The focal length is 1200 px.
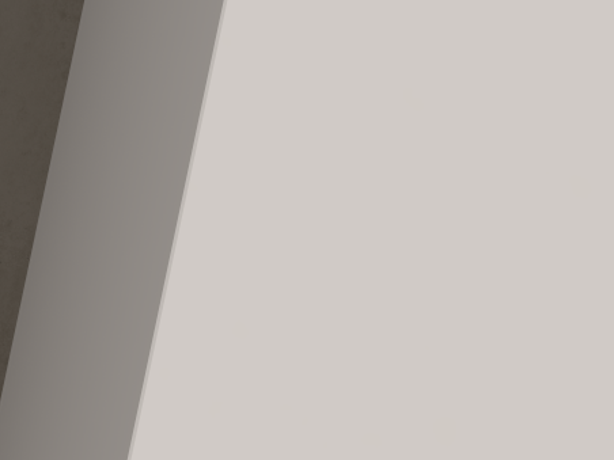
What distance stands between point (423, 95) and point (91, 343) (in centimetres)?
28

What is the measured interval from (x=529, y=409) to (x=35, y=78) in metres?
2.99

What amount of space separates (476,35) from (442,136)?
6 cm

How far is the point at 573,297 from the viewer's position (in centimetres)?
67

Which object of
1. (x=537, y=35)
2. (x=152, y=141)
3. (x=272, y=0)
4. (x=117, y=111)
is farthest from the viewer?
(x=117, y=111)

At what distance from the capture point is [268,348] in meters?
0.62

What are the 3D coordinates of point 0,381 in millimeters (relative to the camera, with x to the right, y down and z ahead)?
(-893, 442, 3540)

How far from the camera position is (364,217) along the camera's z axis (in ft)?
2.07

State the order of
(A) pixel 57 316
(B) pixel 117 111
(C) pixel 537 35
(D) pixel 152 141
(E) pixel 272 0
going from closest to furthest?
(E) pixel 272 0
(C) pixel 537 35
(D) pixel 152 141
(B) pixel 117 111
(A) pixel 57 316

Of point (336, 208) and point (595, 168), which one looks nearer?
point (336, 208)

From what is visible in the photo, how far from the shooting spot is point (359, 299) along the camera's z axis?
0.63m

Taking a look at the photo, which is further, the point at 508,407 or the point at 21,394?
the point at 21,394

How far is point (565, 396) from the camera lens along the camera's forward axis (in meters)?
0.68

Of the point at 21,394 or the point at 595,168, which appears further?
the point at 21,394

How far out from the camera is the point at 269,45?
60 centimetres

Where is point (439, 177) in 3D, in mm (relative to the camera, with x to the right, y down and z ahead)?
(71, -28, 642)

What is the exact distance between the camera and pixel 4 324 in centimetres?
353

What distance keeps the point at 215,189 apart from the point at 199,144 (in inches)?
0.9

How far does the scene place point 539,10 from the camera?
0.65 metres

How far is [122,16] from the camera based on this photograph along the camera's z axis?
2.96ft

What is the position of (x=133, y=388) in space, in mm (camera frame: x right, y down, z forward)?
(-89, 81, 624)

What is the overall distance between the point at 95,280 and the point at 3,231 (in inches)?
110

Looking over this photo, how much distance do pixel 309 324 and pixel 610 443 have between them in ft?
0.64
